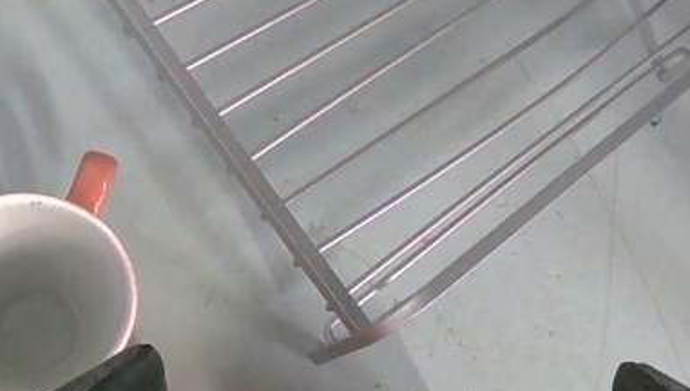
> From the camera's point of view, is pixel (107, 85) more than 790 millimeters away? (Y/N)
N.
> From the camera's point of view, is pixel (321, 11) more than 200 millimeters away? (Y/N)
Y.
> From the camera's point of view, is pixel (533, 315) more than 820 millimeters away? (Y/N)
N.
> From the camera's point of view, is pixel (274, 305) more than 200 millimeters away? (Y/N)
Y.
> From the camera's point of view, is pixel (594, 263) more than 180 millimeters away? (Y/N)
Y.
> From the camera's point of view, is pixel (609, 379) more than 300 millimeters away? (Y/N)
Y.
